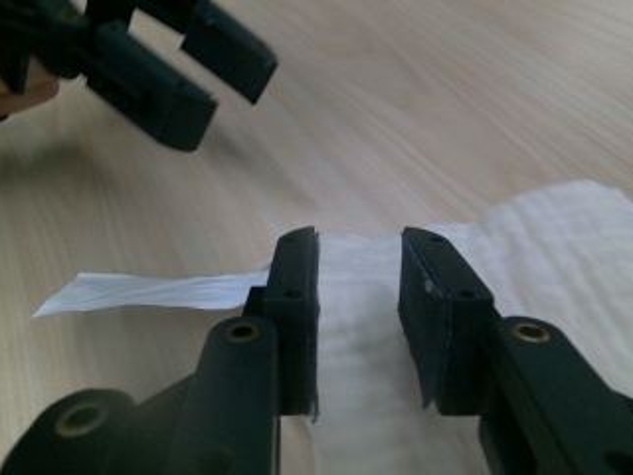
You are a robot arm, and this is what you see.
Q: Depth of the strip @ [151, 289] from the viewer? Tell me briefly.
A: It's 0.173 m away.
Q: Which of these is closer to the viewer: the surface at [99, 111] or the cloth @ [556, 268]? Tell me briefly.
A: The closer one is the cloth @ [556, 268].
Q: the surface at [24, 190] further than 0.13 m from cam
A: yes
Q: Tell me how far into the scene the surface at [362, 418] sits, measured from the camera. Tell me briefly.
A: I'd say 0.139 m.
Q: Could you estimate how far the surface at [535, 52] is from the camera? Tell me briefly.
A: Its depth is about 0.221 m.
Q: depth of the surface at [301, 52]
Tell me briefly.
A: I'd say 0.254 m.
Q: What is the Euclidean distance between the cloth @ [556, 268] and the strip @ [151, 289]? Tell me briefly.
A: approx 0.156 m
